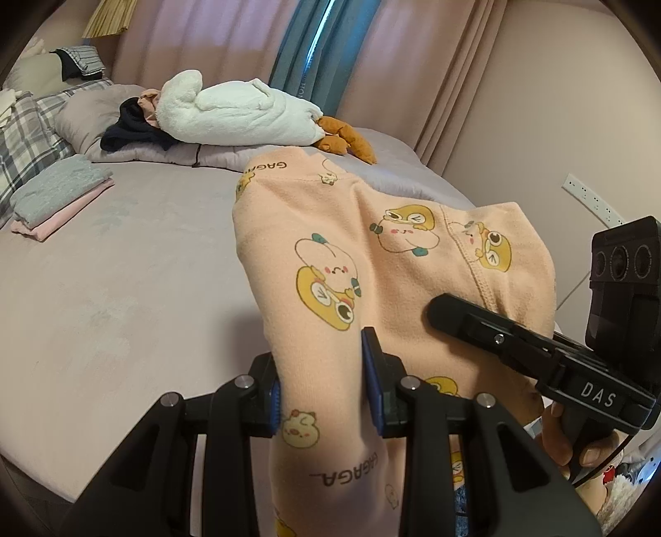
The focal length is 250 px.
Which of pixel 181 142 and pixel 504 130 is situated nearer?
pixel 181 142

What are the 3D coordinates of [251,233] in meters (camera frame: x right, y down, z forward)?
(-0.039, -0.018, 0.118)

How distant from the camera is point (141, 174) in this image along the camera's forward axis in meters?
0.452

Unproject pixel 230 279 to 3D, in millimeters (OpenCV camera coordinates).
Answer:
(-136, 12, 318)

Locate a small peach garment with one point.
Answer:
(372, 264)

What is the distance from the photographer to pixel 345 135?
2.497 feet

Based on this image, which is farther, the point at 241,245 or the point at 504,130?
the point at 504,130

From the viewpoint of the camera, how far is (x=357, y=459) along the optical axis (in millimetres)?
74

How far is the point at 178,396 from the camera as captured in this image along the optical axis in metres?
0.065

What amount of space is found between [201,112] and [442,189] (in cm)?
85.4

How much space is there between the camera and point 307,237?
121 millimetres

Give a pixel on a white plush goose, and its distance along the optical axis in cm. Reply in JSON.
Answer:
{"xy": [240, 112], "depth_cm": 48.8}

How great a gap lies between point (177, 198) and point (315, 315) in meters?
0.478

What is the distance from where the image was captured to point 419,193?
0.739 meters

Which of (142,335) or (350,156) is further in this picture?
(350,156)

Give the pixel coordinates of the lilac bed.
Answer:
(103, 289)

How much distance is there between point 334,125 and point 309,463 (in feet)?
2.798

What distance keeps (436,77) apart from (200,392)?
1.658m

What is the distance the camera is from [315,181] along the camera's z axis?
0.465 feet

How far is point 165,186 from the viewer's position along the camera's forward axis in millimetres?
445
